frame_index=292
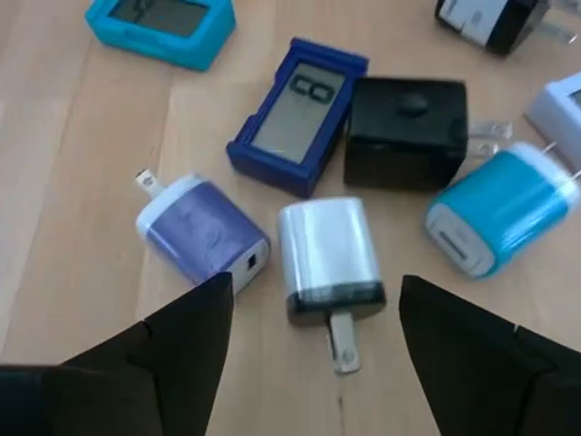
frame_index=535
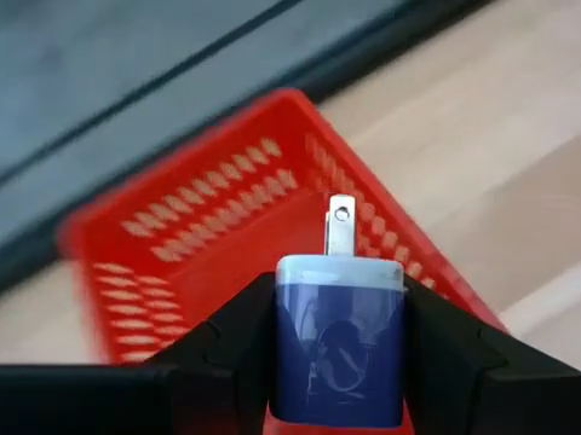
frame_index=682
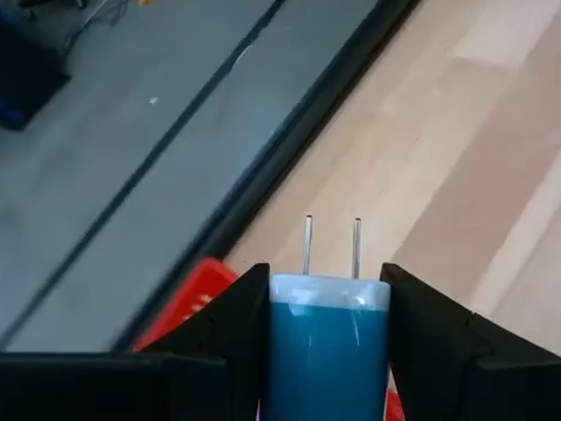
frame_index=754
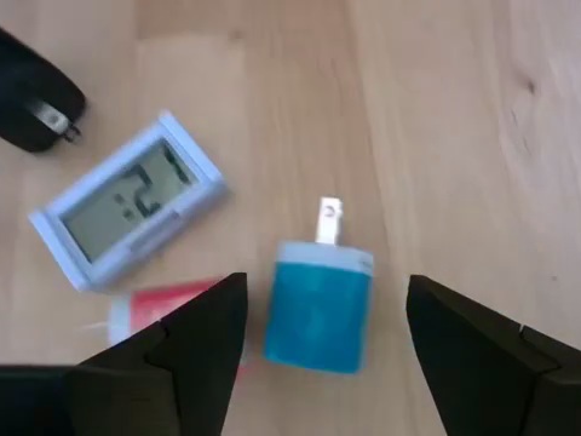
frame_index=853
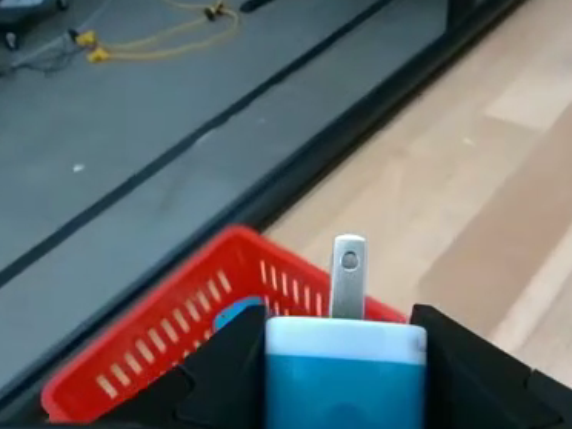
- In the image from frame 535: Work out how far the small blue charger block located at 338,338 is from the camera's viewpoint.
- Depth: 78 mm.
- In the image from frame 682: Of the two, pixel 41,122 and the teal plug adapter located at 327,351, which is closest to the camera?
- the teal plug adapter located at 327,351
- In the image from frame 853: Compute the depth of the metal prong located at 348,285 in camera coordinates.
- The metal prong located at 348,285 sits about 95 mm away.
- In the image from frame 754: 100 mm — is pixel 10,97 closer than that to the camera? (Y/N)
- N
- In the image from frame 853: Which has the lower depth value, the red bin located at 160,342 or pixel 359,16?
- Looks like the red bin located at 160,342.
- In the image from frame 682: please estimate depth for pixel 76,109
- I'd estimate 2123 mm.
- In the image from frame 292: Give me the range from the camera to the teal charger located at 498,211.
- 120 mm.
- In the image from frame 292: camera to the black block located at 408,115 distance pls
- Roughly 132 mm.
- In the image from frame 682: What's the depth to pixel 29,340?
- Pixel 29,340 sits about 1462 mm away.
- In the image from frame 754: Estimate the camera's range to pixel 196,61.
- It's 167 mm away.
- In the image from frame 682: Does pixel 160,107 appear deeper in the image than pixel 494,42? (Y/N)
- Y
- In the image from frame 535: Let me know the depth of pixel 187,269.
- Pixel 187,269 sits about 200 mm away.
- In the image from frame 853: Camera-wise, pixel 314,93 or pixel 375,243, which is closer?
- pixel 375,243
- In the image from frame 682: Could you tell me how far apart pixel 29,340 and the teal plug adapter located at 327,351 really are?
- It's about 1763 mm.
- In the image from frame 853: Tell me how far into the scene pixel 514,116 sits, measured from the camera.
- Close to 363 mm.
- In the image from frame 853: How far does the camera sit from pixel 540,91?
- 380 mm or so.
